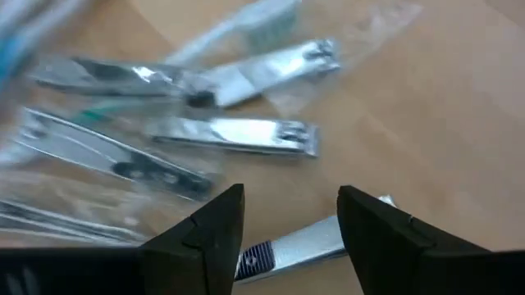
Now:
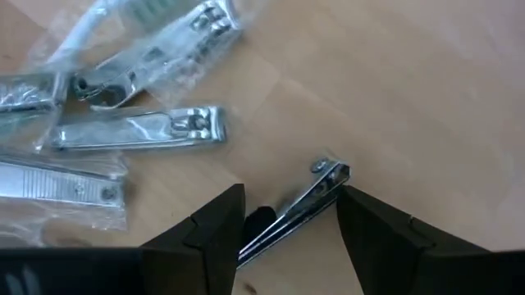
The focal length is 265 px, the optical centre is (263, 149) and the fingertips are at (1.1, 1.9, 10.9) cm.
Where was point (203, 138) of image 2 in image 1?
[302, 151]
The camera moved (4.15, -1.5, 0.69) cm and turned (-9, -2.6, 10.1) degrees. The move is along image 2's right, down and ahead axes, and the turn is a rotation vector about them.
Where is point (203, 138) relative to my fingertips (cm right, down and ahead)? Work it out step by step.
In image 1: (302, 151)
Lens distortion: small
Corrected for the turn = (302, 151) rotated by (9, 2.6, -10.1) degrees = (311, 101)
Shift in x = 311 − 203 = 108 px
Pixels from centre = 311 − 263 = 48 px
Depth = (focal length × move right − pixels from centre × move ahead) / shift = (265 × 4.15 − 48 × 0.69) / 108 = (1099.75 − 33.12) / 108 = 1066.63 / 108 = 9.9 cm
Right of the camera = (x − centre x) × depth / focal length = (203 − 263) × 9.9 / 265 = -2.2 cm
Down from the camera = (y − centre y) × depth / focal length = (138 − 149) × 9.9 / 265 = -0.4 cm
Offset = (right, down, depth) − fingertips = (-2.2, -0.4, 9.9) − (1.1, 1.9, 10.9) = (-3.3, -2.3, -1.0) cm
Between the fingers? no
